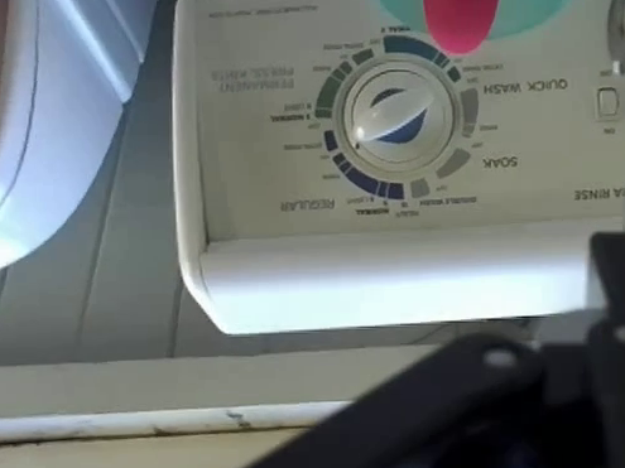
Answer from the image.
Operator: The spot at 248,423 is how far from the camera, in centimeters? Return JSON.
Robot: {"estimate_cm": 75.1}
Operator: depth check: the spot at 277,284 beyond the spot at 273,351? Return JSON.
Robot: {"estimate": false}
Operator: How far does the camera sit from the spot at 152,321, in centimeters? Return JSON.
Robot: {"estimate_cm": 89.0}
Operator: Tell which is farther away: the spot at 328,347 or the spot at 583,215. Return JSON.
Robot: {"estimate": "spot at 328,347"}
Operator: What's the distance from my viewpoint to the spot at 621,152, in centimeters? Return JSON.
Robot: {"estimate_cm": 50.3}
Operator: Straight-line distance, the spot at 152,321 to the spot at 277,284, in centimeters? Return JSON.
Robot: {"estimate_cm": 37.3}
